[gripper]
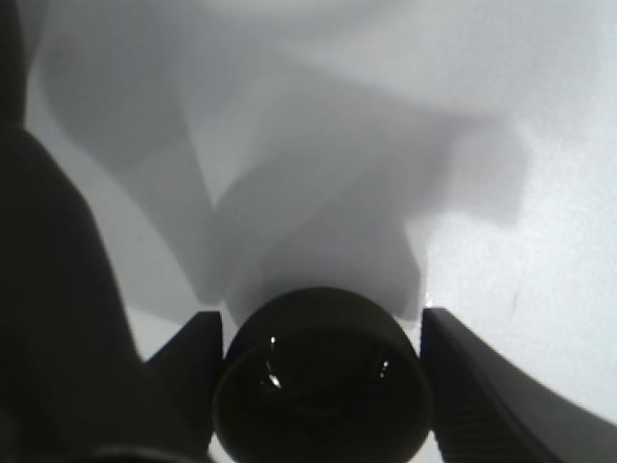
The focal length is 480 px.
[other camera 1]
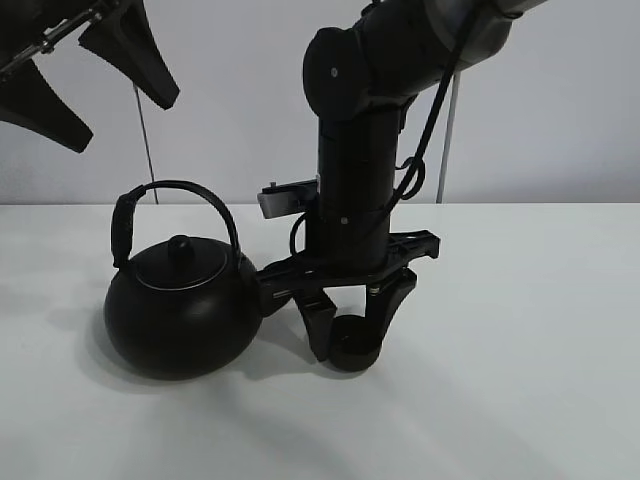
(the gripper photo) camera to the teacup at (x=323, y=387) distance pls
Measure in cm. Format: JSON {"answer_cm": 14.9}
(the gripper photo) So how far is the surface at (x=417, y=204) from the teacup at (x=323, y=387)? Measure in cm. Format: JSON {"answer_cm": 6.3}
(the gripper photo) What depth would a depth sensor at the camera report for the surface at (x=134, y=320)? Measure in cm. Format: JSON {"answer_cm": 15.2}
